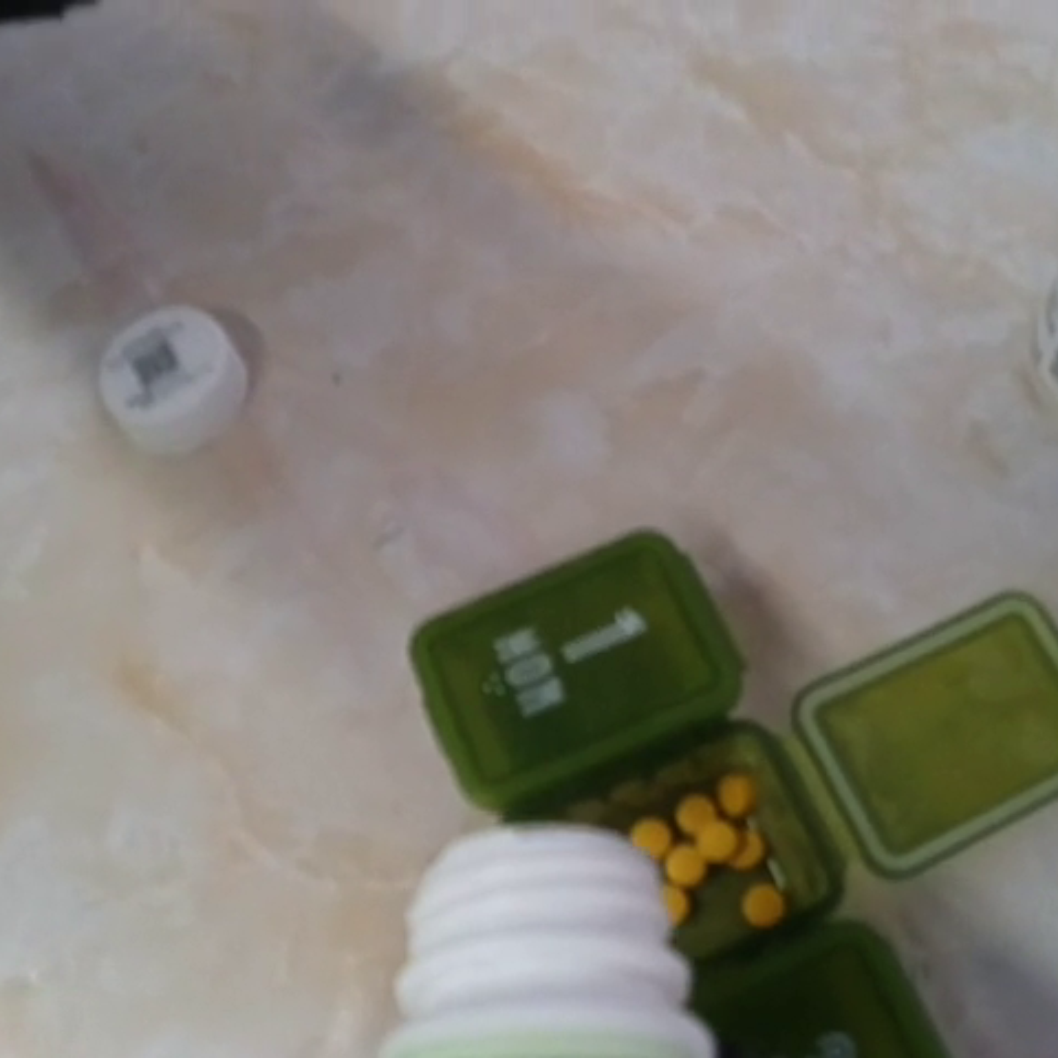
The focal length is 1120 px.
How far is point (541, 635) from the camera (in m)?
0.150
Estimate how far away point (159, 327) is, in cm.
20.2
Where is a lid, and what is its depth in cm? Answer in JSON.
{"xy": [944, 737], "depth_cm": 14.3}
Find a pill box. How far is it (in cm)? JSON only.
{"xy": [580, 688], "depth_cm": 14.6}
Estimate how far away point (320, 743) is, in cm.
17.2
